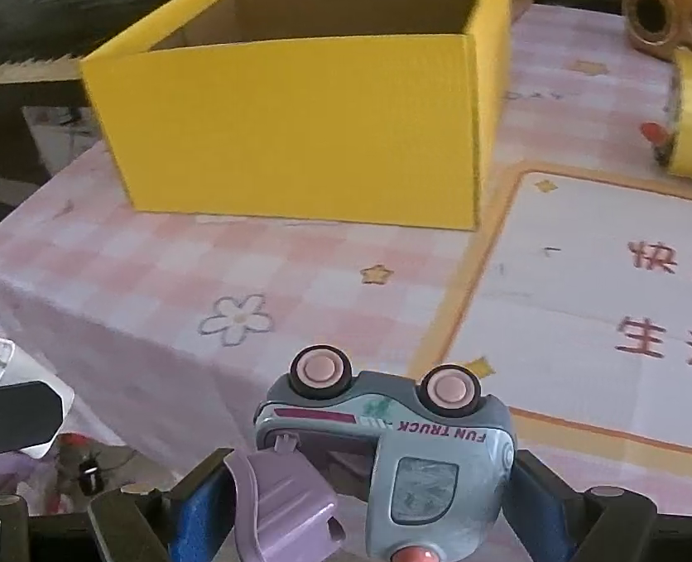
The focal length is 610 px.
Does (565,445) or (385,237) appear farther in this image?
(385,237)

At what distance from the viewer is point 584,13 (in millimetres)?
614

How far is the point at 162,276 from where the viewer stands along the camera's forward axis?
1.173 feet

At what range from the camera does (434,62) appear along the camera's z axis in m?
0.282

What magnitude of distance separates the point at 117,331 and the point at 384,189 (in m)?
0.169

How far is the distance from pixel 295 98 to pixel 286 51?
0.089ft

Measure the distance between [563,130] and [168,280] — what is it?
0.291 m

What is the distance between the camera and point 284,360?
29.5cm

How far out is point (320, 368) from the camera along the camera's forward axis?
128 mm

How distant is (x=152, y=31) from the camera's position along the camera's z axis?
39.8 centimetres

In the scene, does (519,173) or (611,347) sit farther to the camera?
(519,173)

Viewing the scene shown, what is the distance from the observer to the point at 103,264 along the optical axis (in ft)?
1.241

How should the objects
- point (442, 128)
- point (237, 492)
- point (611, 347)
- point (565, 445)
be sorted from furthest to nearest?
point (442, 128), point (611, 347), point (565, 445), point (237, 492)

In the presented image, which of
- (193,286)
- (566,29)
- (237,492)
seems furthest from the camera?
(566,29)

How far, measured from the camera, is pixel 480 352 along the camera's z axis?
0.281 meters

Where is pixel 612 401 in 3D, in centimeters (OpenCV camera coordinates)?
(11.5, 5.2, 24.8)

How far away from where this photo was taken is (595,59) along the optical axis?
1.694 feet

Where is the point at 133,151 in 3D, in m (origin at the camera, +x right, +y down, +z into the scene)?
(-0.136, -0.084, 0.377)

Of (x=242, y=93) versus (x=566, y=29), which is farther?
(x=566, y=29)

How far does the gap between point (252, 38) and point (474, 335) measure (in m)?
0.368

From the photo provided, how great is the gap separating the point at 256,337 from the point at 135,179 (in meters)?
0.160

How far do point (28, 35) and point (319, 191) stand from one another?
2.525 ft

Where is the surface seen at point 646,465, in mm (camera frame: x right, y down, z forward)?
(122, 74, 222)
